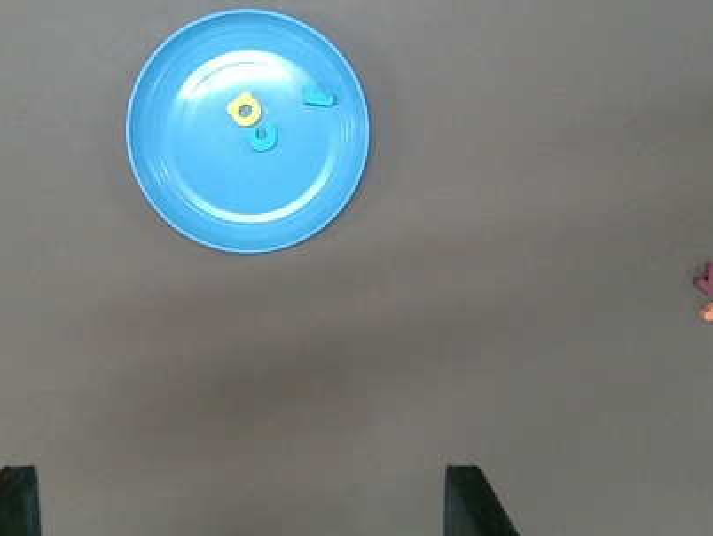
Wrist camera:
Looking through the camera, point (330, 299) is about 61.1 centimeters away.
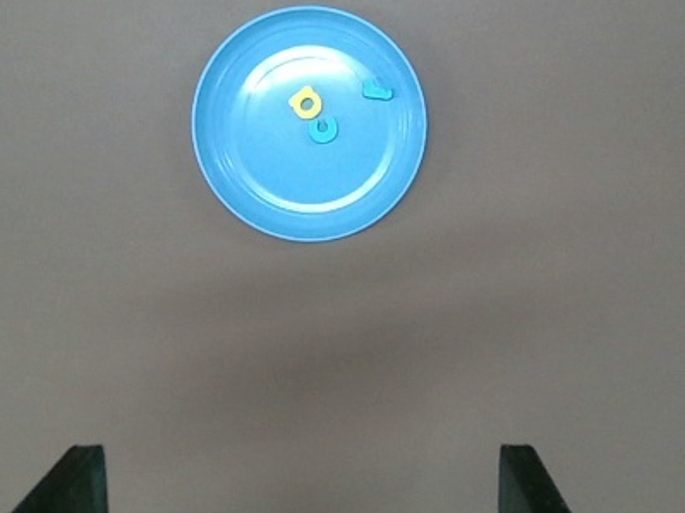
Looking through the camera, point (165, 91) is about 56.7 centimeters away.
